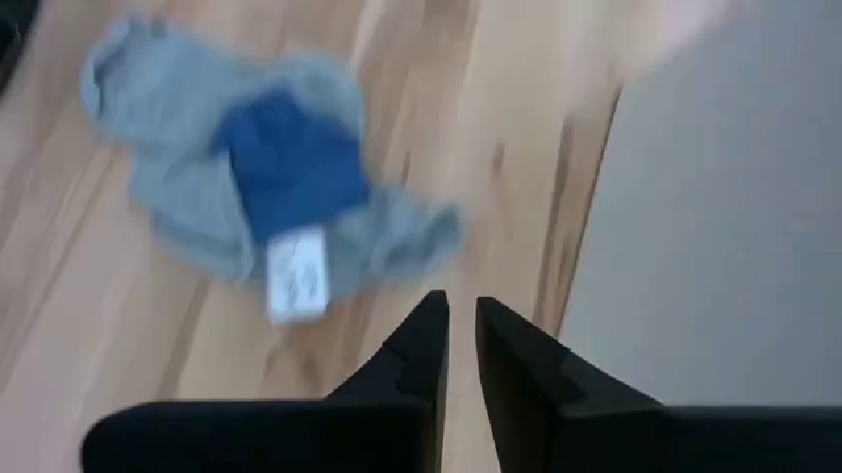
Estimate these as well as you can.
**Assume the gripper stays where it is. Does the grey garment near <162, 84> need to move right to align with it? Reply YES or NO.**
YES

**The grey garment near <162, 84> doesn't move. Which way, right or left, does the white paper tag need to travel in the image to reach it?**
left

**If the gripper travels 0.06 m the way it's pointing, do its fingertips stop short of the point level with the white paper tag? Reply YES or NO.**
YES

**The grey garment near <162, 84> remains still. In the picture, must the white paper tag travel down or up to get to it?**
up

